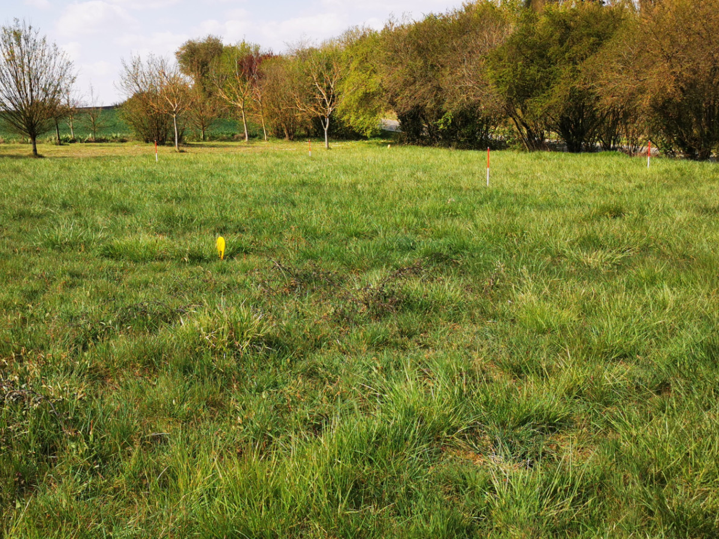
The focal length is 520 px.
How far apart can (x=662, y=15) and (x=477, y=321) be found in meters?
17.2

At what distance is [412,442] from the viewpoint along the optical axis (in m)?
2.41

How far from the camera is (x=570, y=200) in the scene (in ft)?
29.1

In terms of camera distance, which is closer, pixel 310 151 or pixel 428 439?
pixel 428 439

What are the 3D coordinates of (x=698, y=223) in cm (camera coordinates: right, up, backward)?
(435, 59, -683)

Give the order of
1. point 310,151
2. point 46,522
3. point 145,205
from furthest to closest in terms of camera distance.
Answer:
point 310,151 → point 145,205 → point 46,522

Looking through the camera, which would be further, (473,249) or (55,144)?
(55,144)

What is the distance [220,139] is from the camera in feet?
147

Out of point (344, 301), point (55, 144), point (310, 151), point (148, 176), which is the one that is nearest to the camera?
point (344, 301)

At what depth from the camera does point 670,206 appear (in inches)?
318

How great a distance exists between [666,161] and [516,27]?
11.1 meters

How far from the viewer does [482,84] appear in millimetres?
24041

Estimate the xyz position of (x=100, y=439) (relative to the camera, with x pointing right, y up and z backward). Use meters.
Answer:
(-1.21, -0.80, -2.39)

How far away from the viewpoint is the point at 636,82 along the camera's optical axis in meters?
16.8

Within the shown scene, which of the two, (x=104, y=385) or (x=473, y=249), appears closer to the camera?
(x=104, y=385)

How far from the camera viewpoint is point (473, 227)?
22.7 feet

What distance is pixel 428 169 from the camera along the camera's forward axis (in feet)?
48.2

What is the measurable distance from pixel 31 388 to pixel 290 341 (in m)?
1.51

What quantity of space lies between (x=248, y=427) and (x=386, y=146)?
30168 millimetres

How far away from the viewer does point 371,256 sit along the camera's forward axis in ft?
18.6

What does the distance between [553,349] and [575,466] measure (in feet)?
4.07

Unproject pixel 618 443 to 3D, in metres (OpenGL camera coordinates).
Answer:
(1.17, -0.79, -2.39)

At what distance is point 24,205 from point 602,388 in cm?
898
